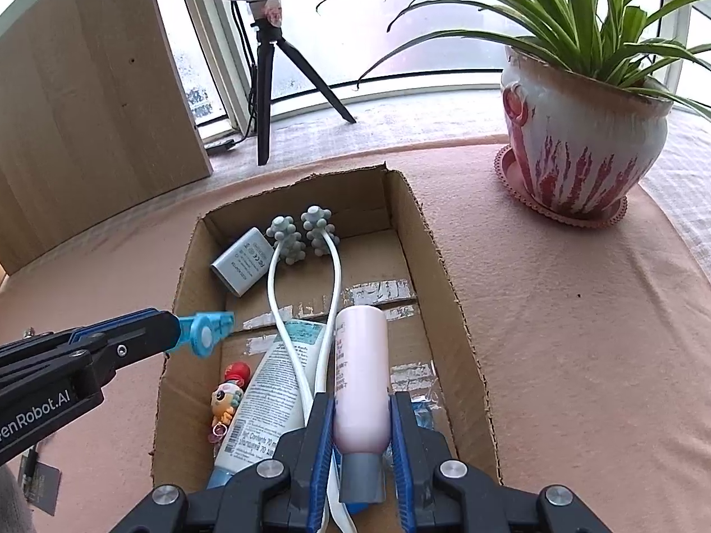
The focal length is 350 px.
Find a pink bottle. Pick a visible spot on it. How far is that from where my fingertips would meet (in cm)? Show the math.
Where the fingertips would meet: at (363, 409), depth ≈ 12.9 cm
Pink bottle: at (360, 367), depth ≈ 11.6 cm
Forward = object depth - fingertip depth = 11.6 - 12.9 = -1.3 cm
Right of the fingertips ≈ -0.1 cm
Down from the fingertips ≈ -1.9 cm
Distance = sqrt(forward^2 + right^2 + down^2) = sqrt((-1.3)^2 + (-0.1)^2 + (-1.9)^2) = 2.3 cm
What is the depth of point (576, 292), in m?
0.24
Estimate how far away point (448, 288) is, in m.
0.18
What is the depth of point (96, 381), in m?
0.08
